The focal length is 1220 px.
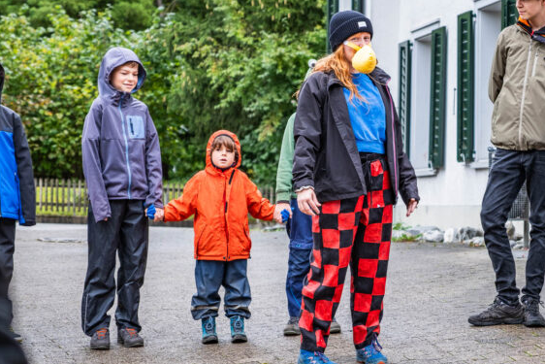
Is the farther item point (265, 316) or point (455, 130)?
point (455, 130)

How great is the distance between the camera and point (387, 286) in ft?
35.9

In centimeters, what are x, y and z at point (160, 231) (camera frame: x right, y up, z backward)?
(-220, -98, -2412)

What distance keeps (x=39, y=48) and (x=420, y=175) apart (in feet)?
59.7

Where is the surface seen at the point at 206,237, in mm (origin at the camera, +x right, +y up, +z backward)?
(-442, -369, -8159)

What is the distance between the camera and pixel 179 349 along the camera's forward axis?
787cm

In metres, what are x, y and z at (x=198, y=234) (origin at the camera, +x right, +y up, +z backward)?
(-0.49, -0.35, -8.16)

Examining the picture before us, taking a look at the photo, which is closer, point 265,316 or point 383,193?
point 383,193

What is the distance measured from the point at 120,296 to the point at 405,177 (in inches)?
87.5

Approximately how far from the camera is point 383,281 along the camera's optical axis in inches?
270

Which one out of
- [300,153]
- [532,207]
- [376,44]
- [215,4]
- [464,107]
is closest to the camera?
[300,153]

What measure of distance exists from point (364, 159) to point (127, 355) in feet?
6.84

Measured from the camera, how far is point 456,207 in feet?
56.1

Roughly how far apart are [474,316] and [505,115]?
4.61 ft

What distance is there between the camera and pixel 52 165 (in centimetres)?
3336

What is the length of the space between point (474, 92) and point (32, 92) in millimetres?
18676

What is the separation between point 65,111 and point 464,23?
703 inches

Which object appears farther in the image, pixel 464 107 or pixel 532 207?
pixel 464 107

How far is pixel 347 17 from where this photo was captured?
681 cm

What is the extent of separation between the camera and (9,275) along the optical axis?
8155 millimetres

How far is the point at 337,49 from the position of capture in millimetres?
6850

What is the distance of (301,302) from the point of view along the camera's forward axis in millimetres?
8374

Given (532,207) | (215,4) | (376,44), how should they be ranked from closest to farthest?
(532,207)
(376,44)
(215,4)
